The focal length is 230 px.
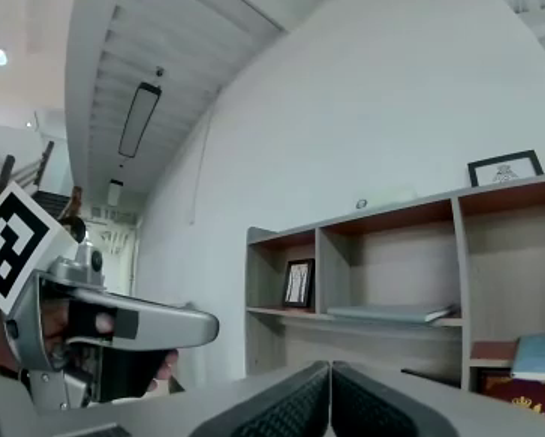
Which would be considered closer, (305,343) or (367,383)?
(367,383)

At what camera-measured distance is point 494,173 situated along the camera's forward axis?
12.81 inches

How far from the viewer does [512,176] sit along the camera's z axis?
0.962ft

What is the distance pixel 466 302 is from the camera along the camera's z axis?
244 millimetres

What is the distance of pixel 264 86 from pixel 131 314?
1.494 meters

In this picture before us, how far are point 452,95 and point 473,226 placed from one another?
365 millimetres

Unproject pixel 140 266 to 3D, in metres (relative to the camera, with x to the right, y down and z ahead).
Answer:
(-2.249, 0.732, 3.704)

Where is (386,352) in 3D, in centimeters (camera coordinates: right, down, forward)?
(25.9, 31.7, 43.0)

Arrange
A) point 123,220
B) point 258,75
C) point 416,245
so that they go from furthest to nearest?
point 123,220 → point 258,75 → point 416,245

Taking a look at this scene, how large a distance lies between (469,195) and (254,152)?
1.034 meters

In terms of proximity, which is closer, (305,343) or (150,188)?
(305,343)

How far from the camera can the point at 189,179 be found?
2.079 metres

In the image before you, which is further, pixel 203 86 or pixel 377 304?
pixel 203 86

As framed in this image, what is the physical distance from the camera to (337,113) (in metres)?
0.775

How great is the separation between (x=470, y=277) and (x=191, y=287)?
155.4 cm

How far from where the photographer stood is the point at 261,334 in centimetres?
70.6

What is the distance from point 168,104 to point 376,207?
266.1cm

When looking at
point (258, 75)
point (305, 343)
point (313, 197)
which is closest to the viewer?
point (305, 343)

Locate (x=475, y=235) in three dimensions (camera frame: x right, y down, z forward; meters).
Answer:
(0.409, 0.020, 0.345)

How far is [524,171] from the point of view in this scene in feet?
0.901

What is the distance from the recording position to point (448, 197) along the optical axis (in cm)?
30.8

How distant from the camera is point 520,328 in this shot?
22.5cm

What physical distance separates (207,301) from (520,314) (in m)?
1.348
